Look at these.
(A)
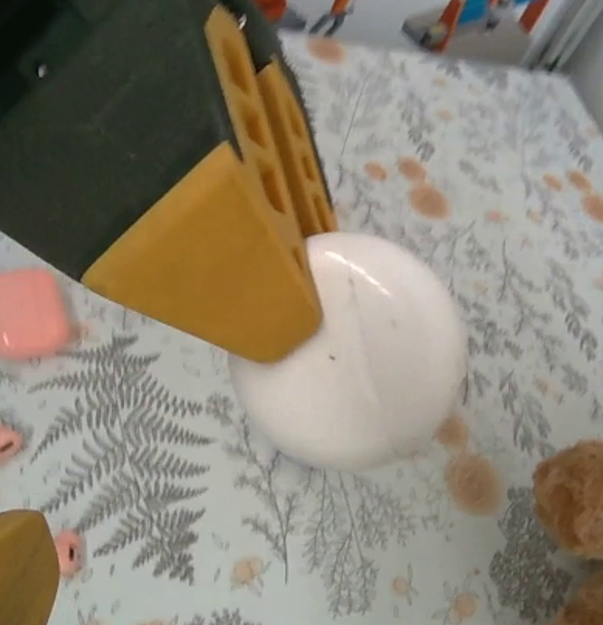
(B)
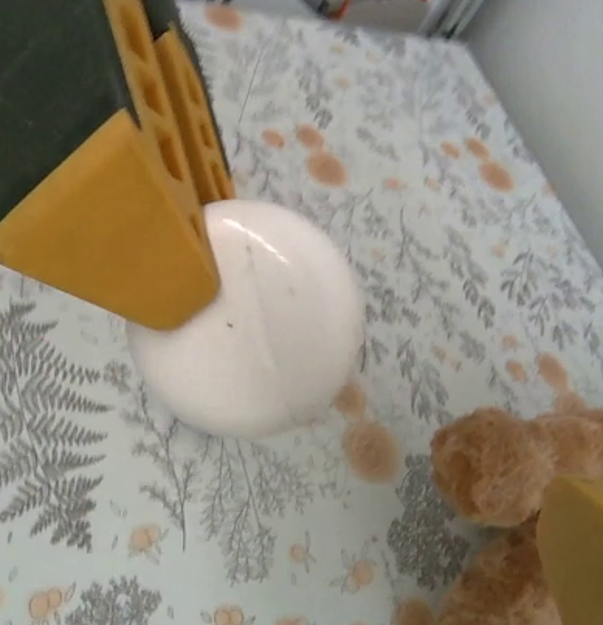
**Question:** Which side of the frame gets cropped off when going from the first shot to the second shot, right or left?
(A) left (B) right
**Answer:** A

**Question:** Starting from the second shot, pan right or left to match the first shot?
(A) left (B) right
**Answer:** A

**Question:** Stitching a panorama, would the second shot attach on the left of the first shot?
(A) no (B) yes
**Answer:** A

